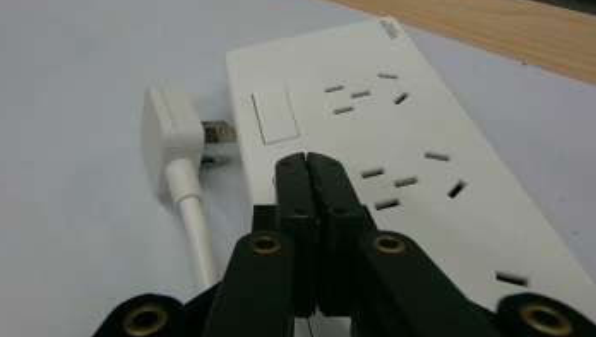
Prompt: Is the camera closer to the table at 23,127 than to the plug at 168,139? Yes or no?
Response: No

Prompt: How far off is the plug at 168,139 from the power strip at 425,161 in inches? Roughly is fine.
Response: 4 inches

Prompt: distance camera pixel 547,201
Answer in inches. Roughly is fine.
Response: 6 inches

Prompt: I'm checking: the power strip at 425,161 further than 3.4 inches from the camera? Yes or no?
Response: Yes

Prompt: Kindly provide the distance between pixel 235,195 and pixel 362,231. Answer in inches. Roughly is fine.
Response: 3 inches

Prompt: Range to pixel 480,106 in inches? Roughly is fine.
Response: 7 inches

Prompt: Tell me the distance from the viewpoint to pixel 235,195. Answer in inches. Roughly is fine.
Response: 6 inches

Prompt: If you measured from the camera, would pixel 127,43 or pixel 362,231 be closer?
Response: Pixel 362,231

